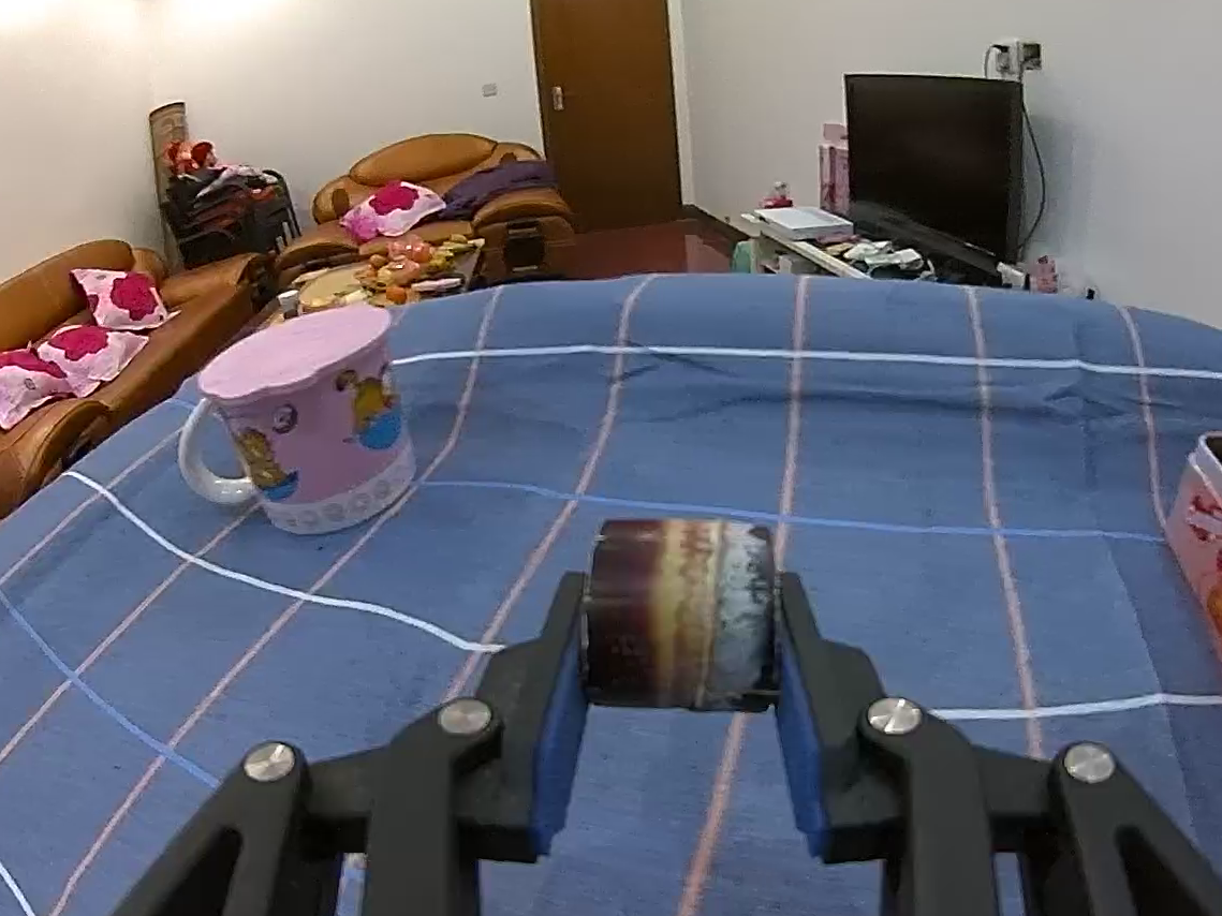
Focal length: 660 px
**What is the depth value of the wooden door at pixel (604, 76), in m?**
I'd estimate 3.801 m.

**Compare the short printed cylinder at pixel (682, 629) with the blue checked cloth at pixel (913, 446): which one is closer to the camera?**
The short printed cylinder.

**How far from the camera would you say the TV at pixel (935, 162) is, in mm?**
Somewhere near 1556 mm.

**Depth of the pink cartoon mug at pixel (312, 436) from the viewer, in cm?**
It's about 25.6 cm away.

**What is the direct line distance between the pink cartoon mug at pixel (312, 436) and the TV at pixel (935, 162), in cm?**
It comes to 170.5 cm.

